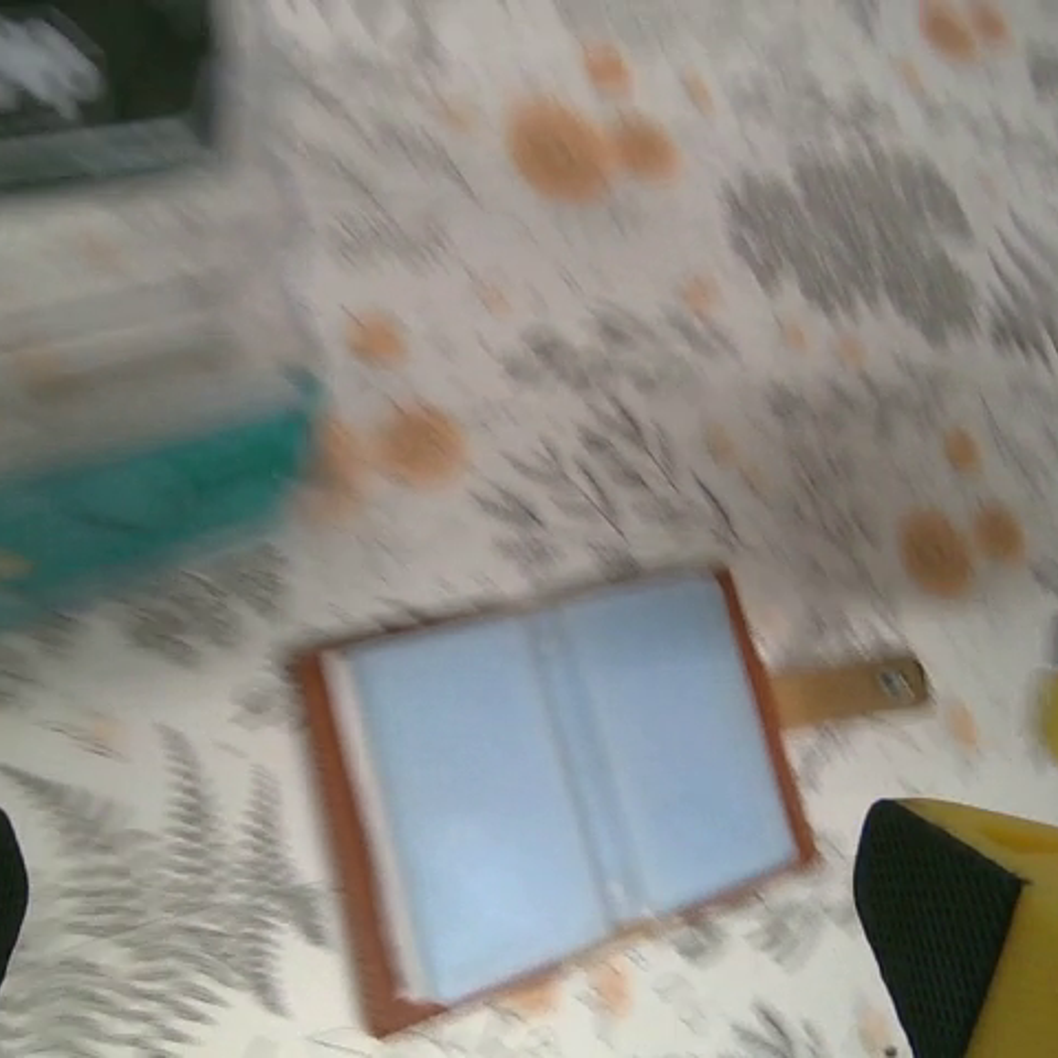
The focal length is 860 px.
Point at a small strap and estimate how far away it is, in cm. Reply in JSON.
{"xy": [843, 691], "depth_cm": 30.4}
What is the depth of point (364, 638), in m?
0.253
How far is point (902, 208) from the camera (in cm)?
39.7
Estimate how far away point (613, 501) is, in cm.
29.6
